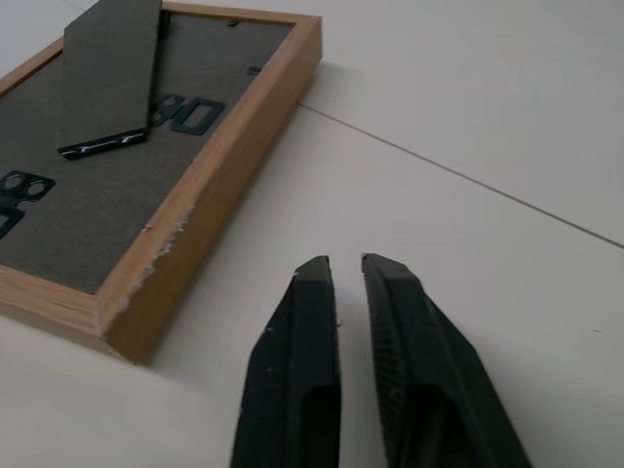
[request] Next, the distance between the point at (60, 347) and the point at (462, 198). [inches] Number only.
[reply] 5.5
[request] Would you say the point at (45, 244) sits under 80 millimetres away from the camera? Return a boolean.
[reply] false
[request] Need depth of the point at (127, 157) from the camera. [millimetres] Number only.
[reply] 134
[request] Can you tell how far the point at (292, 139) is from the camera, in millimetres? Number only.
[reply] 166
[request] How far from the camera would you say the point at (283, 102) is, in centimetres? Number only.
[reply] 16.0
